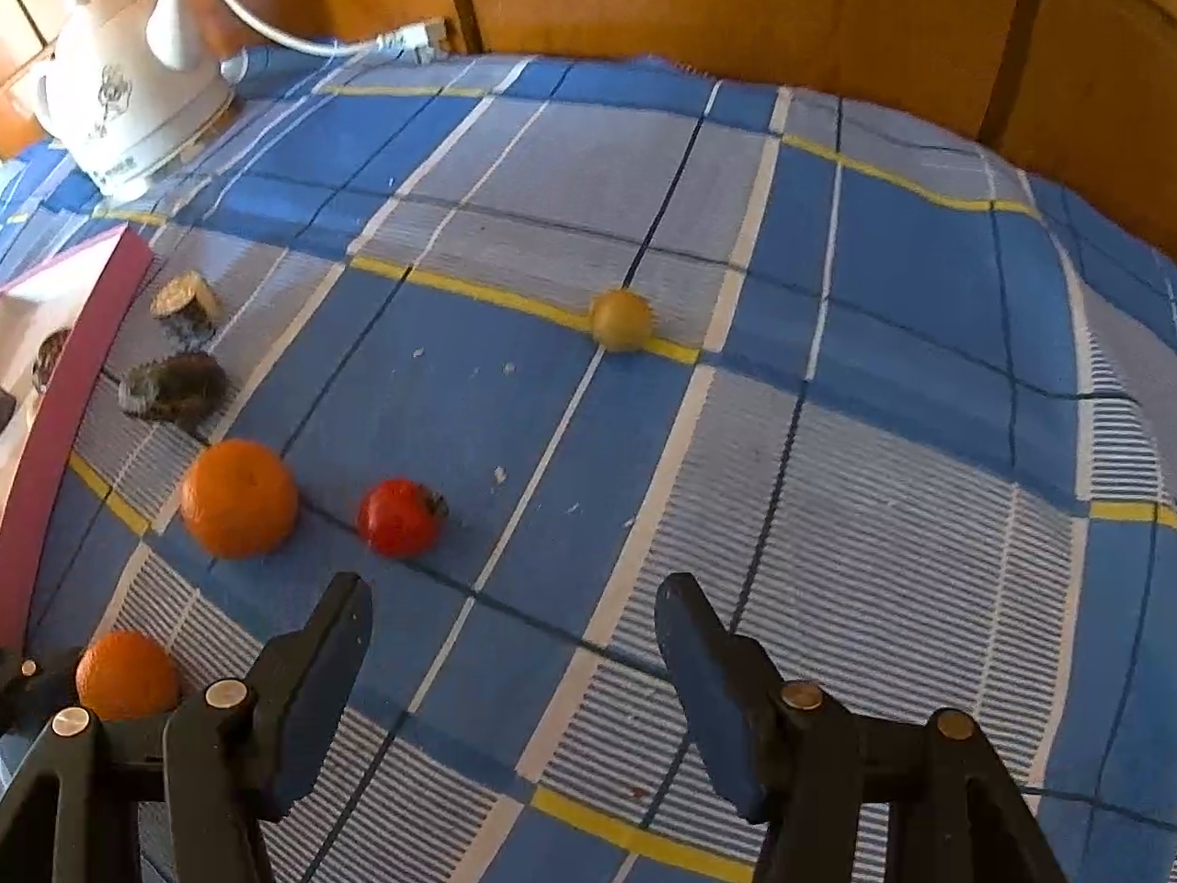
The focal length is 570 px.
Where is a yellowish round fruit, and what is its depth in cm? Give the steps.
Position in the image: (618, 313)
Opposite edges: (589, 320), (653, 320)
Size in the image = 653 - 589 = 64 px
Actual size ~ 2.3 cm
Distance from the camera = focal length * actual size / size in the image = 570 * 2.3 / 64 = 20.5 cm
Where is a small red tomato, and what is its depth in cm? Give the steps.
Position in the image: (398, 520)
Opposite edges: (362, 504), (439, 534)
Size in the image = sqrt((439 - 362)**2 + (534 - 504)**2) = 83 px
Actual size ~ 2.6 cm
Distance from the camera = focal length * actual size / size in the image = 570 * 2.6 / 83 = 17.9 cm
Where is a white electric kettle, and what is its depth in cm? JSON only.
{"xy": [128, 88], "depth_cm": 29.2}
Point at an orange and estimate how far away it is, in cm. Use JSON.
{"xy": [240, 499], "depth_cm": 16.7}
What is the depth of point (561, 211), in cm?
24.8
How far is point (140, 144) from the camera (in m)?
0.331
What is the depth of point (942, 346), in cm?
17.9
